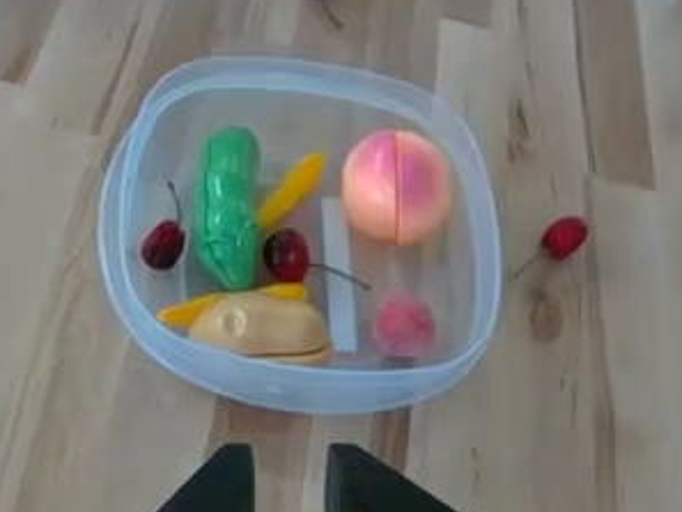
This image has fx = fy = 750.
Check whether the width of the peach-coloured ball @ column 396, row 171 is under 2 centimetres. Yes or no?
no
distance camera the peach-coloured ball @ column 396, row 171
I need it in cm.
33.7 centimetres
